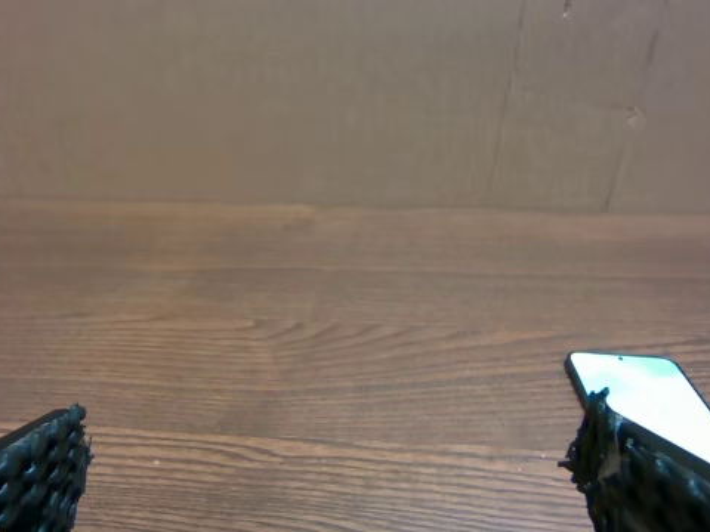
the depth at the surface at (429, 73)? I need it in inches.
~21.6 in
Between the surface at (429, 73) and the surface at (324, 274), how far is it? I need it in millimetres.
~263 mm
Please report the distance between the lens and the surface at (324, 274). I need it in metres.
~0.474 m
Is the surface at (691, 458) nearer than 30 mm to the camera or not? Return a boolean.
False
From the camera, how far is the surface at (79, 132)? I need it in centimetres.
~58.1 cm
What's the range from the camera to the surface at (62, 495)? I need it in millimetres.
~81 mm
